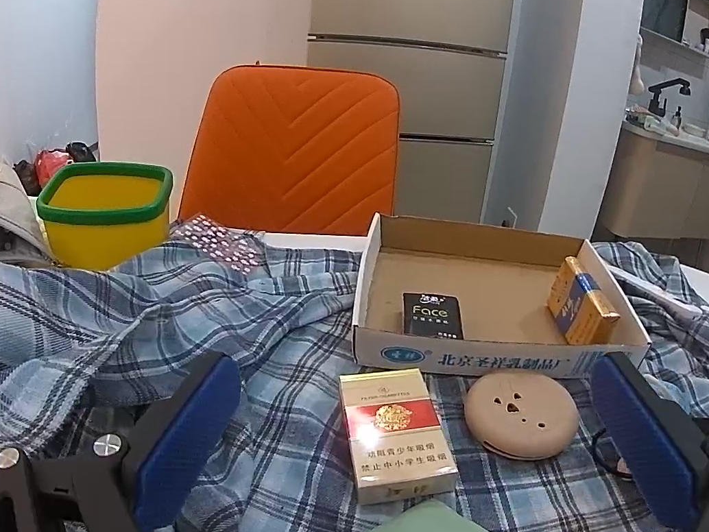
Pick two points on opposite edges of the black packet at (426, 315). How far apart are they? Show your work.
Real span: about 4.7 cm
Endpoints: (403, 314), (461, 317)
Span in pixels = sqrt((461 - 403)^2 + (317 - 314)^2) = 58 px
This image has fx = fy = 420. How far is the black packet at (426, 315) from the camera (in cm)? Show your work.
Distance from the camera = focal length * real span / span in pixels = 420 * 4.7 / 58 = 34.0 cm
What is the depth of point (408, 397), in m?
0.253
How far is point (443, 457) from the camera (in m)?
0.212
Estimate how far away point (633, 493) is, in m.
0.211
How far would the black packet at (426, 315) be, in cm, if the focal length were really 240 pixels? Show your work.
Distance from the camera = focal length * real span / span in pixels = 240 * 4.7 / 58 = 19.4 cm
